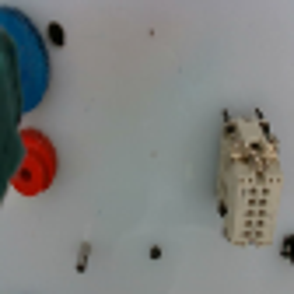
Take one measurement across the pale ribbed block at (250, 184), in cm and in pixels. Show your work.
Actual size ≈ 12.8 cm
Edges: (250, 120), (250, 243)
Size in the image = 243 − 120 = 123 px
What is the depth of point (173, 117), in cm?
30.8
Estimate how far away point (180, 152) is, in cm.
32.2
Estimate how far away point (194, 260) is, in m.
0.383
